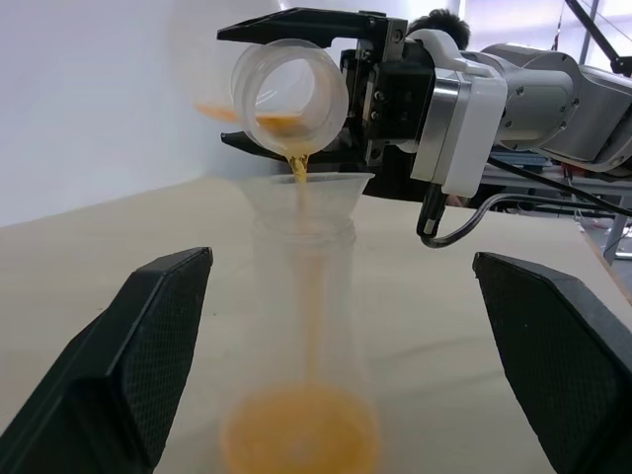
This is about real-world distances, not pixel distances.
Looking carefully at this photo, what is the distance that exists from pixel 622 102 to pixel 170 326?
0.944 feet

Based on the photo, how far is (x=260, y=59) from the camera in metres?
0.166

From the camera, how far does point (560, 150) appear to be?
0.256m

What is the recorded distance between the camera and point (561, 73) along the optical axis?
0.740 ft

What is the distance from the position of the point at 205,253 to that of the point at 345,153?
0.130 m

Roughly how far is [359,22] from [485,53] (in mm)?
102

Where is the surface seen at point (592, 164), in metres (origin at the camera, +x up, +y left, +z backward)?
(0.050, -0.185, -0.257)

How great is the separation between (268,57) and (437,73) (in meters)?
0.075

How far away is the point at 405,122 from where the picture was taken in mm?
179

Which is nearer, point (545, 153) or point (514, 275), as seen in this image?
point (514, 275)

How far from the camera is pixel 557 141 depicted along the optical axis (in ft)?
0.827

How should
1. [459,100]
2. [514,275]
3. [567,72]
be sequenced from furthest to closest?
[567,72] > [459,100] > [514,275]

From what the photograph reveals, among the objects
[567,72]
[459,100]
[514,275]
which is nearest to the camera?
[514,275]

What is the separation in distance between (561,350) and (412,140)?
13.3 cm

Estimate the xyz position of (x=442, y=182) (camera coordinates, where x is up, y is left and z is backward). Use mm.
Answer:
(26, -59, -180)

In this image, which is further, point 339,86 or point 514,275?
point 339,86

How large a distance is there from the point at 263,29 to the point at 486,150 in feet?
0.363

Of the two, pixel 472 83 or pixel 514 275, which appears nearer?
pixel 514 275

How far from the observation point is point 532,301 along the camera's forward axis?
7.6 centimetres

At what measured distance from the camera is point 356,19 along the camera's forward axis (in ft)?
0.572

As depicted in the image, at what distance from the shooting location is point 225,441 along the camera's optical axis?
218 millimetres

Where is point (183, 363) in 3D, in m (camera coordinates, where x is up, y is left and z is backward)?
(-0.026, 0.027, -0.079)

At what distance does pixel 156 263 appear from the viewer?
0.082 metres
